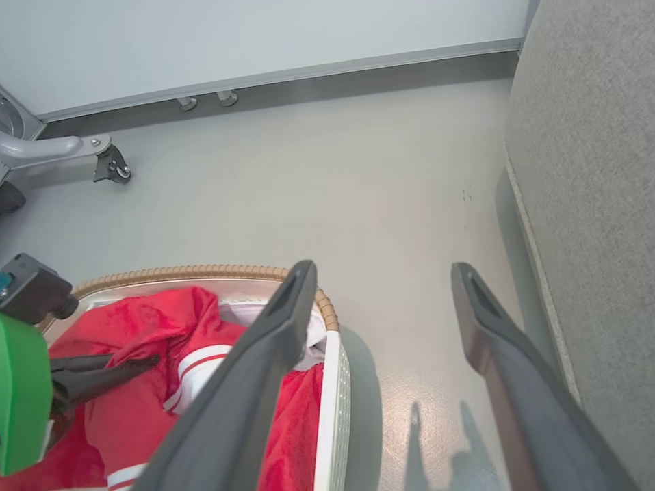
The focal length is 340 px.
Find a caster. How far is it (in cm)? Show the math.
Pixel: (113, 165)
Opposite edges: (112, 181), (114, 146)
Size in pixels = sqrt((114 - 112)**2 + (181 - 146)**2) = 35 px
True size ~ 6.1 cm
Distance from the camera = focal length * true size / size in pixels = 340 * 6.1 / 35 = 59.3 cm
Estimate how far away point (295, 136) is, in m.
0.594
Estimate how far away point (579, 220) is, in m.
0.209
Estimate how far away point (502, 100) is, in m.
0.558
